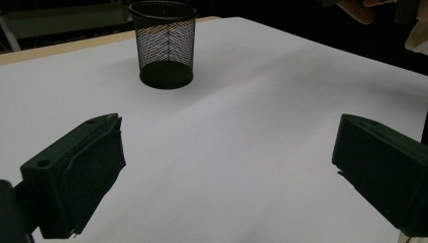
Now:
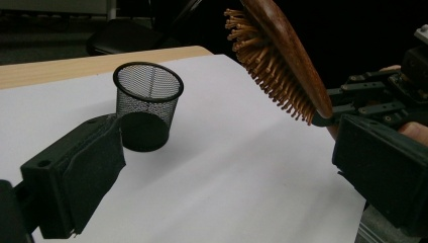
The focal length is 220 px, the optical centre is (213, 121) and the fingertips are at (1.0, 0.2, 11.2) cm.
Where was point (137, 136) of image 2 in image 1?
[161, 76]
